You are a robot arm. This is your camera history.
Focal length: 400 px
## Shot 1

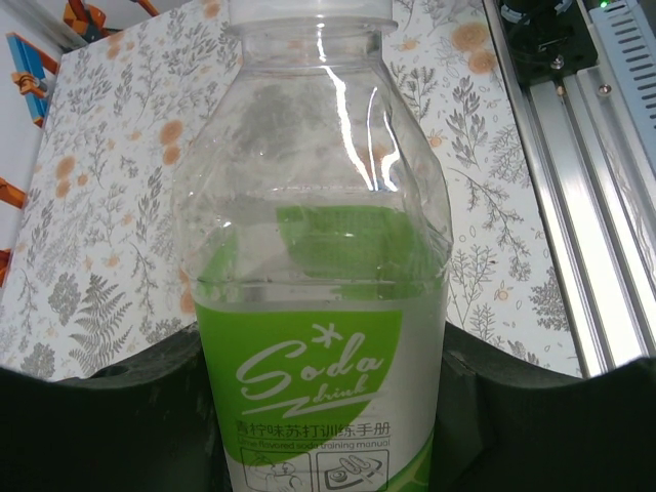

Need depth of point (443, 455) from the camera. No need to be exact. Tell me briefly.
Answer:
Estimated at 89 millimetres.
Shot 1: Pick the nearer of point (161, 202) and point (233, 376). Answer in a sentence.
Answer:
Point (233, 376) is nearer.
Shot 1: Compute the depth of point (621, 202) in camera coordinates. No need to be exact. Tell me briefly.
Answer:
Around 338 millimetres.
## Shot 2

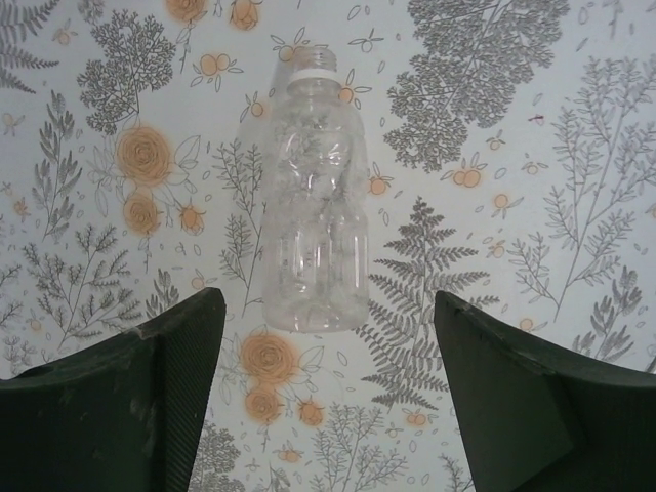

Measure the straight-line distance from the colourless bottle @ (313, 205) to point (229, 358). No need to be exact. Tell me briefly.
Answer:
138 millimetres
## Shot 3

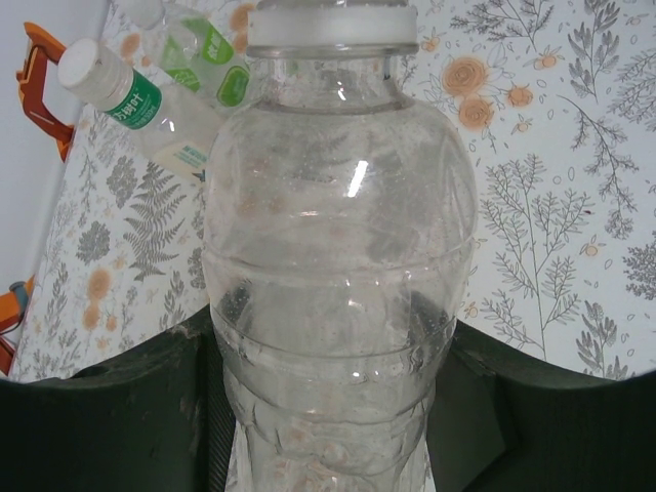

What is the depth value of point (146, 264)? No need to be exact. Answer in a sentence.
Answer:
It's about 482 millimetres away.
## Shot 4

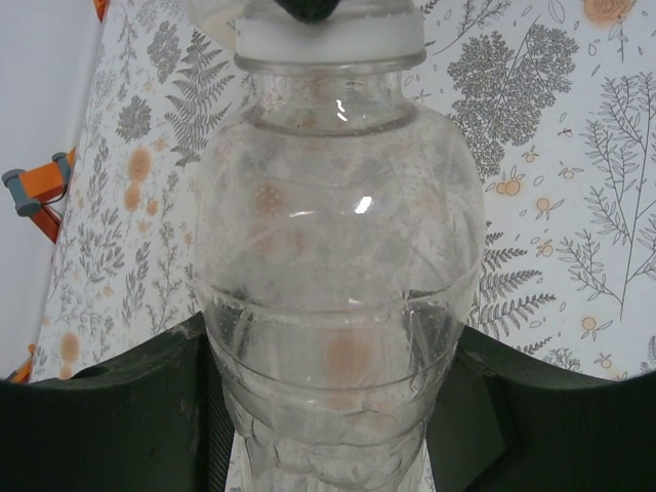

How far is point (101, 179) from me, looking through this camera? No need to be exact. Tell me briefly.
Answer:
Close to 518 millimetres.
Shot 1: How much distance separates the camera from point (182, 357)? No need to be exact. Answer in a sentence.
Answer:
Point (182, 357) sits about 81 millimetres away.
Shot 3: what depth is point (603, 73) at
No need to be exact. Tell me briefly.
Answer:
Roughly 328 millimetres from the viewpoint.
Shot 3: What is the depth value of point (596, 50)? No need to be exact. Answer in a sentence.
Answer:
The depth is 334 millimetres.
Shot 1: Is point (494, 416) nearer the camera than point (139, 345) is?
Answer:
Yes.
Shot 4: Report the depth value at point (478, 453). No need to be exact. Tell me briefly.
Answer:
Roughly 80 millimetres.
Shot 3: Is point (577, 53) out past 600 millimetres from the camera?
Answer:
No.
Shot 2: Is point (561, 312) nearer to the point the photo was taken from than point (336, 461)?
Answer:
Yes.
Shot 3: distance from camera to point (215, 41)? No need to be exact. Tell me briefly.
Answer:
Somewhere near 395 millimetres.
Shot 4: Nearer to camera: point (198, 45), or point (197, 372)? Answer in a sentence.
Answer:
The closer one is point (197, 372).
